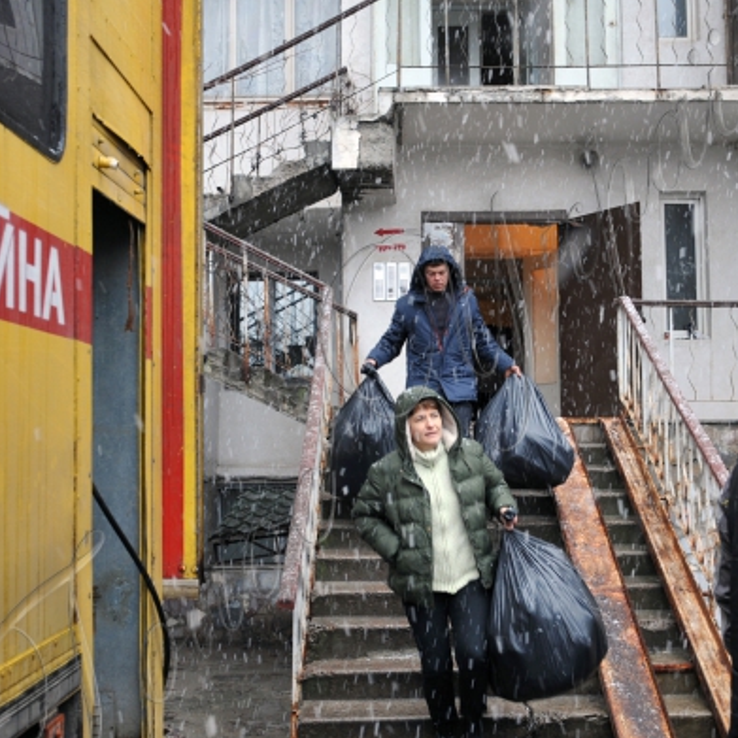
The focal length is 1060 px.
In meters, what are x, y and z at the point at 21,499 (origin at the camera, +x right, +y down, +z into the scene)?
(-0.75, 0.28, 2.31)

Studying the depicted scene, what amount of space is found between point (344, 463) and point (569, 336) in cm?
567

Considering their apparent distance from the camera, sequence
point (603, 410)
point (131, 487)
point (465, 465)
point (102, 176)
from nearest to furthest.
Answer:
1. point (102, 176)
2. point (131, 487)
3. point (465, 465)
4. point (603, 410)

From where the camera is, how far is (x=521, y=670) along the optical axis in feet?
13.6

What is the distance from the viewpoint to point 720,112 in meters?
10.3

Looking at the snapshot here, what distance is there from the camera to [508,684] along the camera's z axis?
419cm

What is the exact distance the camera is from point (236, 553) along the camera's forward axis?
38.9ft

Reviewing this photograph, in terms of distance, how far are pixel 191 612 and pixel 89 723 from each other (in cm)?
831

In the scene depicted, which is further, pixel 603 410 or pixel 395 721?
pixel 603 410

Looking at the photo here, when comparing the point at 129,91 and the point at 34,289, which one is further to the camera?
the point at 129,91

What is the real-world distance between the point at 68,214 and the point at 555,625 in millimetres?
2517

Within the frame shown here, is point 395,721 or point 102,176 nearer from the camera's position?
point 102,176

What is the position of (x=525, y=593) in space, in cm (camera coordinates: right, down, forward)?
(62, 89, 417)

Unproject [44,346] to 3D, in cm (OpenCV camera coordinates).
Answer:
(-73, -5, 242)

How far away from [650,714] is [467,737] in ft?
2.97

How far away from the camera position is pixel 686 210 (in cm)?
1123

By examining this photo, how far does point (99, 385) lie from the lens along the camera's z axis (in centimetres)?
371

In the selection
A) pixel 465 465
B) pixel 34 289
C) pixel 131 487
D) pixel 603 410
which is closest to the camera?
pixel 34 289

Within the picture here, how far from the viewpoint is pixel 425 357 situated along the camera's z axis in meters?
6.08

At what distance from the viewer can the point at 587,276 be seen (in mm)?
10873

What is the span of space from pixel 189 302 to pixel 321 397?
2.34 m

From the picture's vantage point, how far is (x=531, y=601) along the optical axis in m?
4.15

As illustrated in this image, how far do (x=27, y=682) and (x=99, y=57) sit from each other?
67.2 inches
